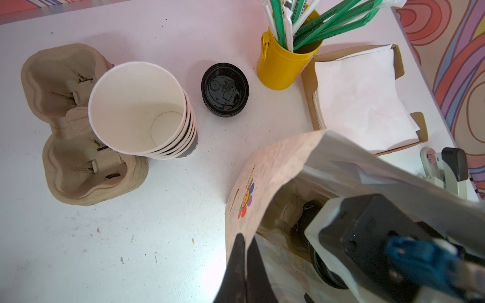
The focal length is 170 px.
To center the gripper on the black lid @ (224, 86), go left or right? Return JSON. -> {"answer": "left"}
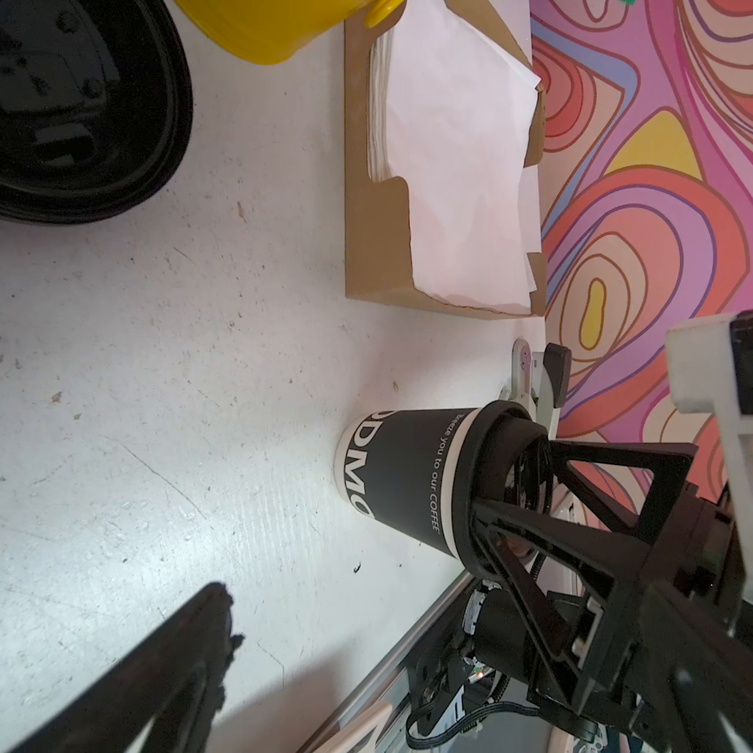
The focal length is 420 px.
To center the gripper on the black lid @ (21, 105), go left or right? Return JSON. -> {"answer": "left"}
